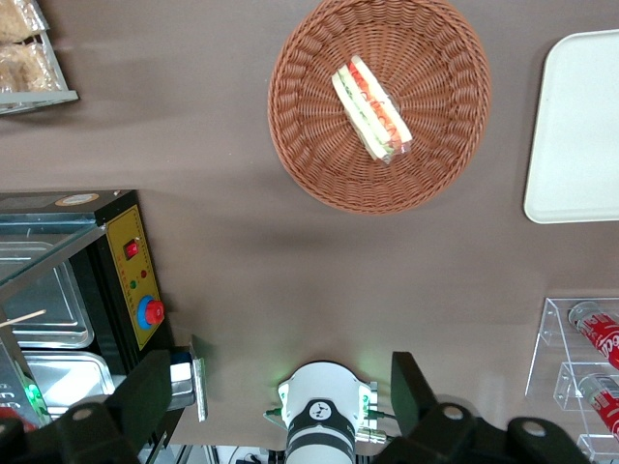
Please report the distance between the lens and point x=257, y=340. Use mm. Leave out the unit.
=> 743
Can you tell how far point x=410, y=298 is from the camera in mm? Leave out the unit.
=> 675
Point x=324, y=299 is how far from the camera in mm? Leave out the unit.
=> 691
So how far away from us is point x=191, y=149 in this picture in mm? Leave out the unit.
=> 599
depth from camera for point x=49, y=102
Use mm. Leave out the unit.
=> 558
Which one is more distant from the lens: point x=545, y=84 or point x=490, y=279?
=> point x=490, y=279
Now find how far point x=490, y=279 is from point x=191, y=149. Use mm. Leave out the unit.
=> 549
